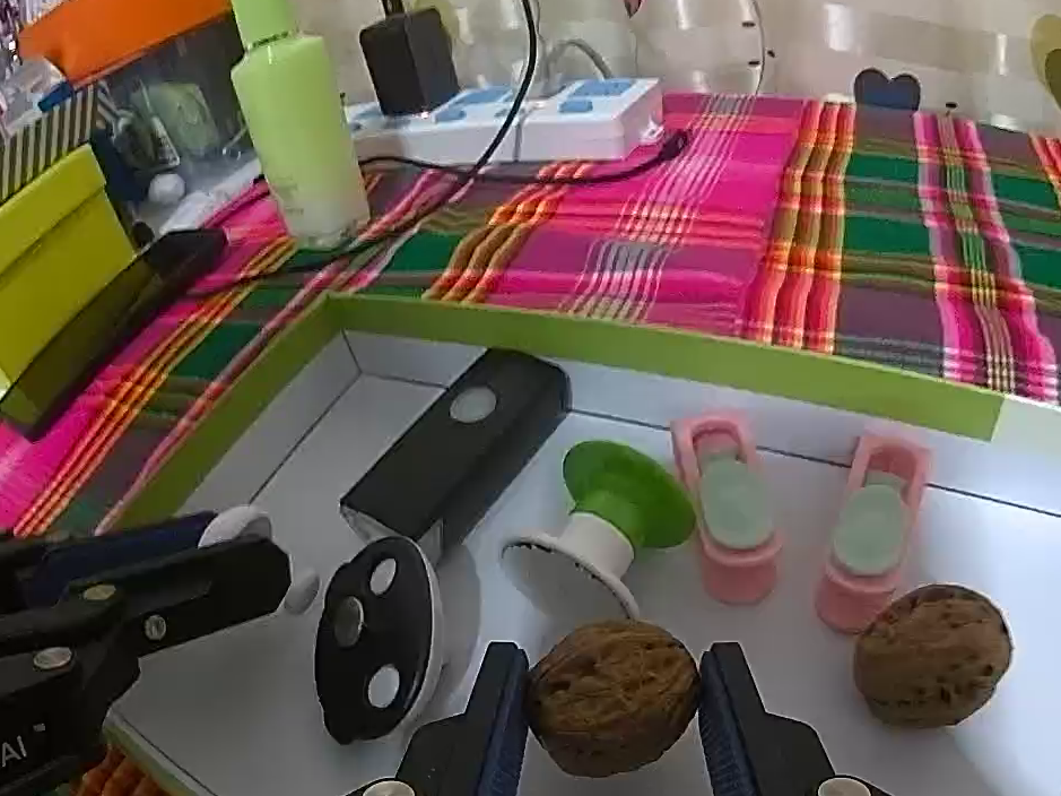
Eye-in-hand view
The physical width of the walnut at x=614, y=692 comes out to three centimetres.
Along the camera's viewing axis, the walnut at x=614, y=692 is eleven centimetres out.
